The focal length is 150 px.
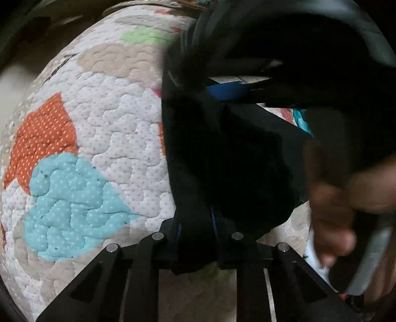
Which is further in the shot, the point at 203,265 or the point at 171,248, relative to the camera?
the point at 203,265

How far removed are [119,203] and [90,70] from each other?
0.482ft

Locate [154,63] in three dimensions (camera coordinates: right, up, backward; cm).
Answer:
(-5.8, 13.5, -16.1)

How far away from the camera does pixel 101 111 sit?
11.2 centimetres

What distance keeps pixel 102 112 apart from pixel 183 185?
0.328 feet

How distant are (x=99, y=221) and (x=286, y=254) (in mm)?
122

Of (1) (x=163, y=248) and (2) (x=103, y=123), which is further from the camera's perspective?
(2) (x=103, y=123)

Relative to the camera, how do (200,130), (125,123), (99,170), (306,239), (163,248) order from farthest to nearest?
(306,239), (200,130), (125,123), (99,170), (163,248)

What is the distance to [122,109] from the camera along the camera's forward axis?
0.405ft

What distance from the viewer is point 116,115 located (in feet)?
0.390

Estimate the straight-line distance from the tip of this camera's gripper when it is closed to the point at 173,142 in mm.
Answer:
61

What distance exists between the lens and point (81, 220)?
8.1 centimetres

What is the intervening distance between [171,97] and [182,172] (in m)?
0.084

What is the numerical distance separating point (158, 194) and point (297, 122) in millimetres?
453

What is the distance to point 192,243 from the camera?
10.5 cm

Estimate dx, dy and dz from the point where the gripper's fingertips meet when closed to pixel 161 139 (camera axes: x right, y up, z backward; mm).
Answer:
(-34, 60, -8)

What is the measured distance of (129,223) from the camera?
3.98 inches

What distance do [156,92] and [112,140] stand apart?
0.077 metres

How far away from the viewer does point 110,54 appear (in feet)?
0.424

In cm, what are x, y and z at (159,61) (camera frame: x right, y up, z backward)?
(-5.2, 14.3, -16.8)

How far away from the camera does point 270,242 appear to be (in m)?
0.180

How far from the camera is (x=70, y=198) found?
0.264ft

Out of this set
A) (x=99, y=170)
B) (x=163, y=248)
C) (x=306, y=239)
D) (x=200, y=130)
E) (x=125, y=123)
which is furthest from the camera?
(x=306, y=239)

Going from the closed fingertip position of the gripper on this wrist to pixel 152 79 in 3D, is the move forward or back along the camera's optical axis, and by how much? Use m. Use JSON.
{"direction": "forward", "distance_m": 0.021}

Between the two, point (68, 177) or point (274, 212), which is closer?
point (68, 177)

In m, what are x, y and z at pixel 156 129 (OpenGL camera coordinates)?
(-0.039, 0.035, -0.139)

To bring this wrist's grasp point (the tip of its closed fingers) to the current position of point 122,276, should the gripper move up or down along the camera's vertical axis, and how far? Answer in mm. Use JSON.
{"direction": "down", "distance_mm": 26}
